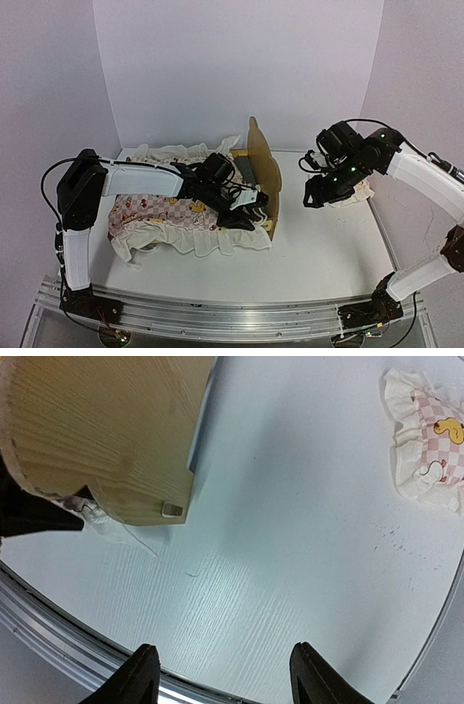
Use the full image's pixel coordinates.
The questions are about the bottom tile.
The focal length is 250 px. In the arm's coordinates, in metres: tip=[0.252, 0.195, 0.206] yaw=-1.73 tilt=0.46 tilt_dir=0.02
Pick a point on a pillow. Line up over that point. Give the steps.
Pillow: at (431, 451)
Going straight down, the gripper lands at: (240, 571)
Error right in the image ≈ 0.249 m
Error up in the image ≈ 0.146 m
Image right, in the arm's axes = (cos(yaw), sin(yaw)) = (cos(-1.73), sin(-1.73)) = (-0.159, -0.987)
Image up, in the arm's axes = (-sin(yaw), cos(yaw)) = (0.987, -0.159)
Move = error right · image right + error up · image up = 0.249 · (-0.159, -0.987) + 0.146 · (0.987, -0.159) = (0.105, -0.269) m
Goal = tip + move = (0.252, 0.195) + (0.105, -0.269) = (0.357, -0.074) m
Distance to move = √(0.105² + (-0.269)²) = 0.289 m
Already lined up (within 0.02 m)? 0.289 ≥ 0.02, so no
